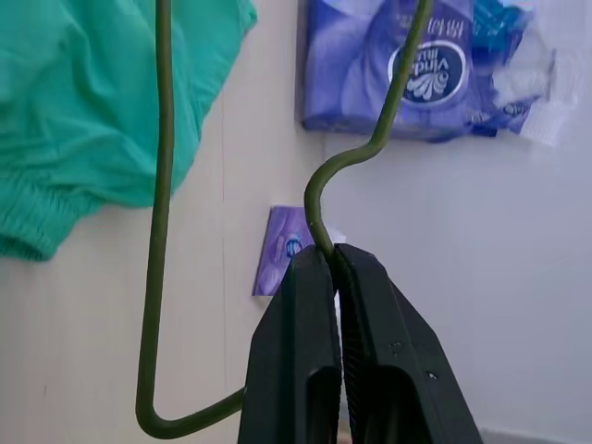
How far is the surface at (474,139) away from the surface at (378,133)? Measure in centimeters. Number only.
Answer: 60.1
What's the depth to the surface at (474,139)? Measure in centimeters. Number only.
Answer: 62.4
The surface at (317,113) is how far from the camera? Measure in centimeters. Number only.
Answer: 51.3
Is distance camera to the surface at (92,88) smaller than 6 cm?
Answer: No
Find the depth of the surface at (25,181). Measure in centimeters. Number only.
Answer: 14.6
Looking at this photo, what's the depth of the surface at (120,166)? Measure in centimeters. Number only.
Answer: 17.6
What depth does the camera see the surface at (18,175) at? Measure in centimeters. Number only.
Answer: 14.3
